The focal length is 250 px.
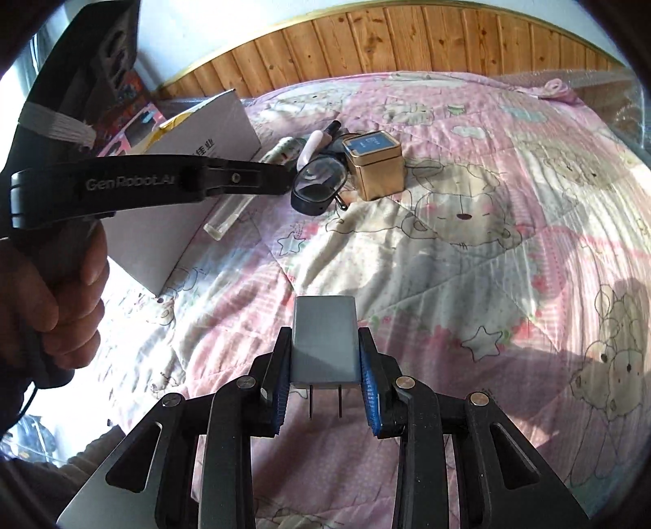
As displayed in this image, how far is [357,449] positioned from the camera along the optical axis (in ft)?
0.389

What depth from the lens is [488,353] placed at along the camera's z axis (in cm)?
12.8

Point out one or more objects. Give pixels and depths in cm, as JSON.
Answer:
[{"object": "plug", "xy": [324, 341], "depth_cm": 10.5}]

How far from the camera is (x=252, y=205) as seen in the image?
0.288 meters

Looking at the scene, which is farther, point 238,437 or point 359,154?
point 359,154

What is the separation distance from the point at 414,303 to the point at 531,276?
10.2cm

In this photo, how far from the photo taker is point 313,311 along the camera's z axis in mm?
114

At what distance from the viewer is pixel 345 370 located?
9.7cm

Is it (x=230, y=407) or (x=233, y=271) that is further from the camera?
(x=233, y=271)

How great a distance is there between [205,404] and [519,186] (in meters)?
0.310

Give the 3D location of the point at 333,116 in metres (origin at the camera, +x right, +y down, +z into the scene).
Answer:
(0.022, -0.278, 0.393)

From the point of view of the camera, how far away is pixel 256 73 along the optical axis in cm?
57.0

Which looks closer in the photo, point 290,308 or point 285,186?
point 285,186

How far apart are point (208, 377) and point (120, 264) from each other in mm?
149

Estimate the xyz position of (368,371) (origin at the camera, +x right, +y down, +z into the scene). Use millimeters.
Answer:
(17, 38, 87)

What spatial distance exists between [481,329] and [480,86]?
1.955 feet

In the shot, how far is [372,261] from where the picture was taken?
0.194 meters

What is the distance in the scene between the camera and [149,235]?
0.749ft
